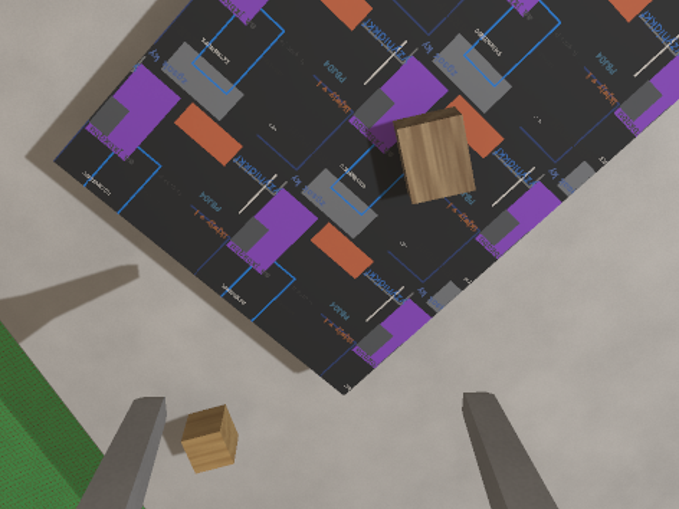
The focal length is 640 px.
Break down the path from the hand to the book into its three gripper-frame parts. 3.5cm right / 7.1cm up / 12.0cm forward
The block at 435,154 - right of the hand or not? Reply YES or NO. YES
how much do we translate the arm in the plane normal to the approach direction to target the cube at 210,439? 4.8cm left / 12.4cm down
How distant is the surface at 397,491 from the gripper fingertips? 22.9cm
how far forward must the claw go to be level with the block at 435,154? 10.5cm
